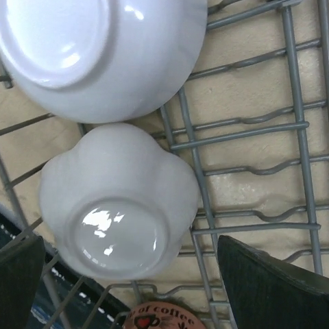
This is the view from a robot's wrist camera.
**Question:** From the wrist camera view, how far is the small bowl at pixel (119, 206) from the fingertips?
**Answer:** Measured from the fingertips, the small bowl at pixel (119, 206) is 18 mm away.

